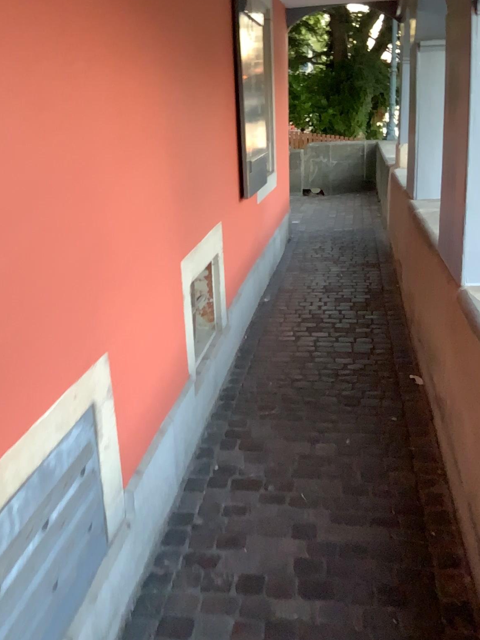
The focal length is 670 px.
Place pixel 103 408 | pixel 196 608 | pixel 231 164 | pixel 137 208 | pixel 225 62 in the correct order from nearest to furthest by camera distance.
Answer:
pixel 103 408
pixel 196 608
pixel 137 208
pixel 225 62
pixel 231 164

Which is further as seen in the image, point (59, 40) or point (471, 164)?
point (471, 164)

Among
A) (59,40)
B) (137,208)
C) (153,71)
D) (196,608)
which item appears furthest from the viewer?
(153,71)

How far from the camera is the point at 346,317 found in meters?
4.37

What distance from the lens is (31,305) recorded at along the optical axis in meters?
1.38

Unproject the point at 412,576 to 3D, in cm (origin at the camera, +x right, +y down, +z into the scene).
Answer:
(52, 77, 201)

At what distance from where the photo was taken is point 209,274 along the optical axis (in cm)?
329

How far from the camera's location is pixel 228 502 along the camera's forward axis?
2.43m

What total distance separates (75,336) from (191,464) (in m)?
1.22

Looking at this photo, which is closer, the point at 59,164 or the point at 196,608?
the point at 59,164

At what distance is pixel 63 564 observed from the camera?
59.8 inches

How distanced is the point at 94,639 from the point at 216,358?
1934 millimetres

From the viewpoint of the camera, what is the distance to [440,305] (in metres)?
2.77

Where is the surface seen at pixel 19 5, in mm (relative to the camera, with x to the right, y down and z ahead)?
(-439, -625, 1325)

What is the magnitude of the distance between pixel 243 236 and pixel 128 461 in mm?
2623

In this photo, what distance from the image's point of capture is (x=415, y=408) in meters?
3.07

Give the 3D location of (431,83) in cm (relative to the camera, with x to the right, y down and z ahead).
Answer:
(116, -143, 409)

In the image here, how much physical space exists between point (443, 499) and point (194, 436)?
1.01 meters

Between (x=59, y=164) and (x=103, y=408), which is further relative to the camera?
(x=103, y=408)

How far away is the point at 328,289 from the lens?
16.5 ft

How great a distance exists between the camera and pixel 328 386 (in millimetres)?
3378

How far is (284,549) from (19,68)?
1.60 m

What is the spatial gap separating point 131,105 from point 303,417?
1615 millimetres
